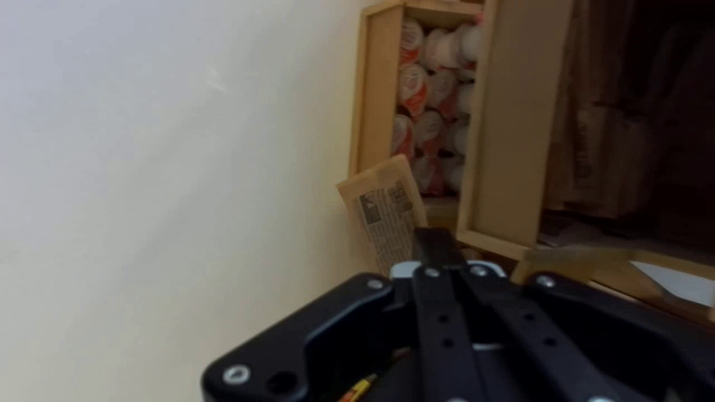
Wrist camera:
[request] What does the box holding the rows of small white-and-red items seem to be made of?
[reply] It seems to be made of light-coloured wood.
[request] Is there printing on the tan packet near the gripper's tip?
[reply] Yes, dark printing.
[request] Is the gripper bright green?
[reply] No
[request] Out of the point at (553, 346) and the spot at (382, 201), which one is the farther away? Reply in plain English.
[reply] Of the point at (553, 346) and the spot at (382, 201), the one with the larger depth is the spot at (382, 201).
